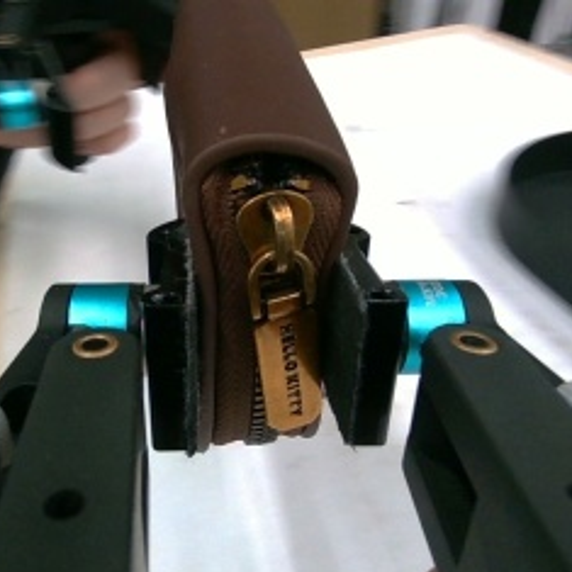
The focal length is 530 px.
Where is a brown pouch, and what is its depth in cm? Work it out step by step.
Location: (266, 186)
Endpoints: (189, 225), (351, 210)
Span in the image = sqrt((351 - 189)^2 + (225 - 210)^2) = 163 px
Physical span: about 2.8 cm
Depth = focal length * physical span / span in the image = 530 * 2.8 / 163 = 9.1 cm
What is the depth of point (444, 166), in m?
0.372
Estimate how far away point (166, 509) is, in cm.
19.8
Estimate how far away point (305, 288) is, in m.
0.093
